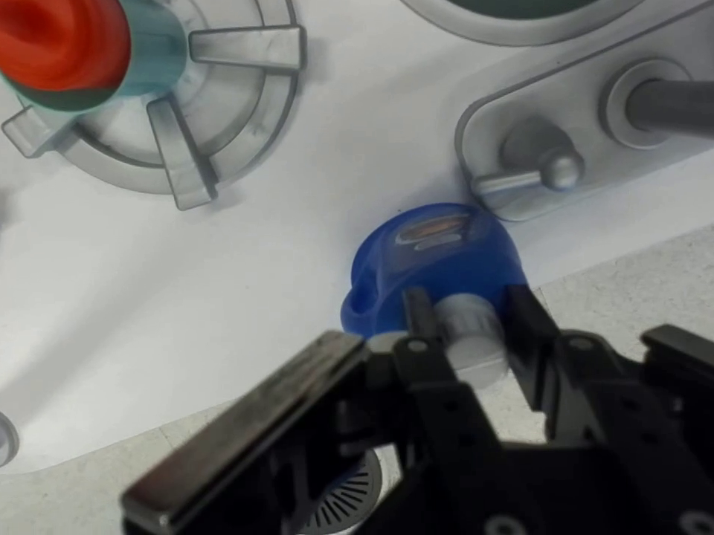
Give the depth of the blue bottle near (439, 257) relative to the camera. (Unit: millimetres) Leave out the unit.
171
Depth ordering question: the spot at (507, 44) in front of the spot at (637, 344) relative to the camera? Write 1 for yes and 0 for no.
1
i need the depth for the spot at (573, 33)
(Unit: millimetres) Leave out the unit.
244
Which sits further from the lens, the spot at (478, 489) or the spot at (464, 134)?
spot at (464, 134)
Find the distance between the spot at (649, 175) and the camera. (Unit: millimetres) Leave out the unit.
262
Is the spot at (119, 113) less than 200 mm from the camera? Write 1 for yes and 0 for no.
0
